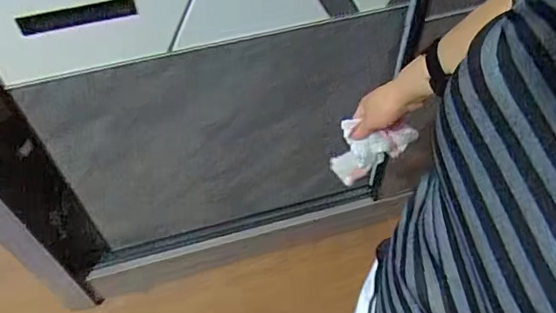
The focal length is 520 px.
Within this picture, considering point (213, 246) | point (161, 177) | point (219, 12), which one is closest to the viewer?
point (219, 12)

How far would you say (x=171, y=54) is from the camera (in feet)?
2.700

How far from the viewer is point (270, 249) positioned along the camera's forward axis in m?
1.365

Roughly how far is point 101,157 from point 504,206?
0.909 meters

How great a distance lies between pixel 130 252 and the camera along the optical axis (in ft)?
4.189

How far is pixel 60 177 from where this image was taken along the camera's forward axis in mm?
1055

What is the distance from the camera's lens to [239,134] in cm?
110.7

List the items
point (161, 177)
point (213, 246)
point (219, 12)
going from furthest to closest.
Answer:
1. point (213, 246)
2. point (161, 177)
3. point (219, 12)

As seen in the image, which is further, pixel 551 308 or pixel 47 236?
pixel 47 236

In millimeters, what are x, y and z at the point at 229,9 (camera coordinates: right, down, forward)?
(-78, -236, 828)

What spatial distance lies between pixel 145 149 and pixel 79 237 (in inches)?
12.18

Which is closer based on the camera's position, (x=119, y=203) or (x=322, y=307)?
(x=119, y=203)

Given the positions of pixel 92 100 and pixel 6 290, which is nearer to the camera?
pixel 92 100

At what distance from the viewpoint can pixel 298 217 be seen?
136.5cm

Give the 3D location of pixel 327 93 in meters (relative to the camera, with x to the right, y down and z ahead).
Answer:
(0.103, -0.132, 1.080)

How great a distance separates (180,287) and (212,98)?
585 millimetres

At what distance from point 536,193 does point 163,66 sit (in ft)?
2.255

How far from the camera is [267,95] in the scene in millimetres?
1023

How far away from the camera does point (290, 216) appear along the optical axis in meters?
1.360

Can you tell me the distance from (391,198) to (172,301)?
632 mm

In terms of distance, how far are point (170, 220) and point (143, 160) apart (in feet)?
0.760

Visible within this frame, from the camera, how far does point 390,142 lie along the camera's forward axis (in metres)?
0.761

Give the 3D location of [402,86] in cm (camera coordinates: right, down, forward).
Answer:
(15.6, -8.7, 64.8)
